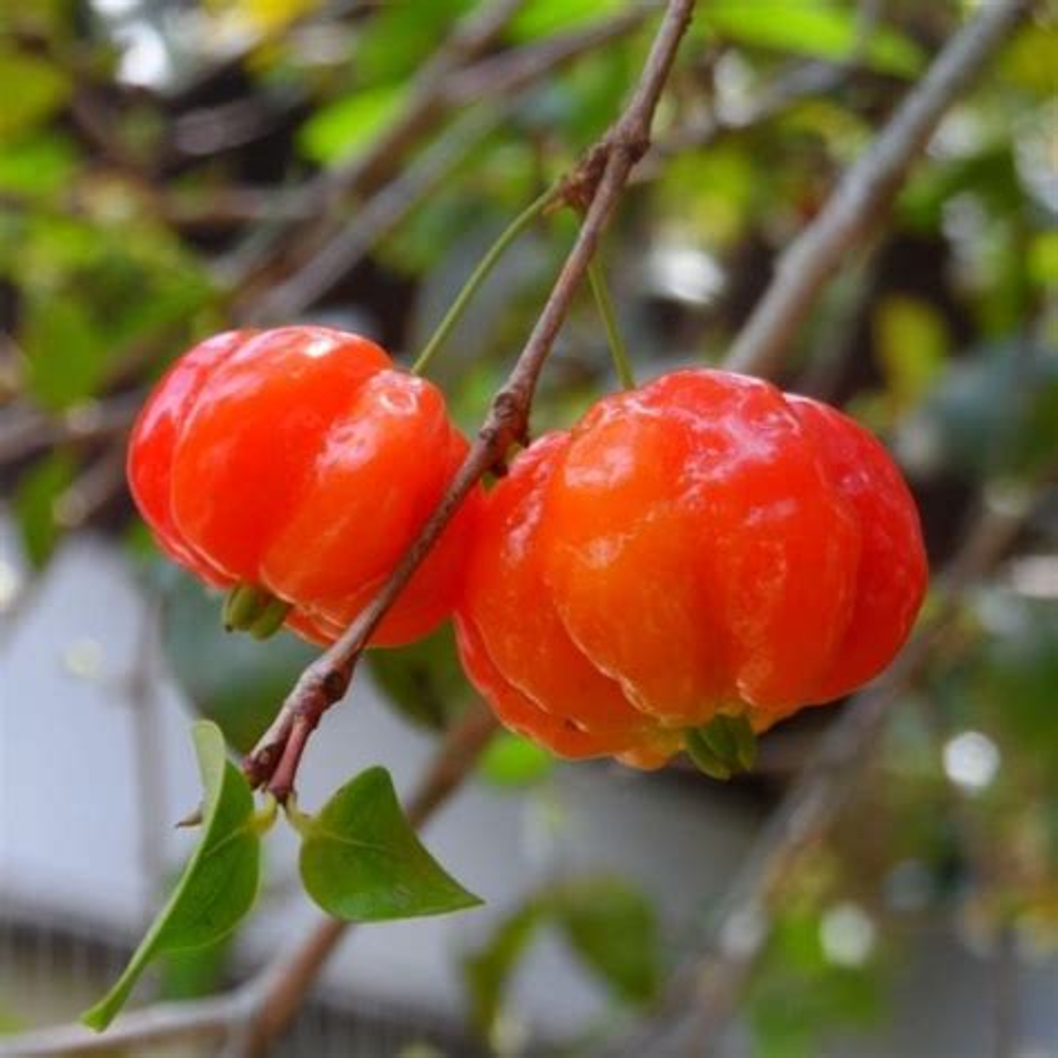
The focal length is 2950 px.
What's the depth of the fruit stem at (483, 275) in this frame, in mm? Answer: 209 millimetres
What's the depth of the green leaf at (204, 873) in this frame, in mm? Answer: 179 millimetres
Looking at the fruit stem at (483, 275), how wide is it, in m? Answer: 0.001 metres
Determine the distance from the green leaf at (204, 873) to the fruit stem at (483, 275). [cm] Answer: 5.2 centimetres
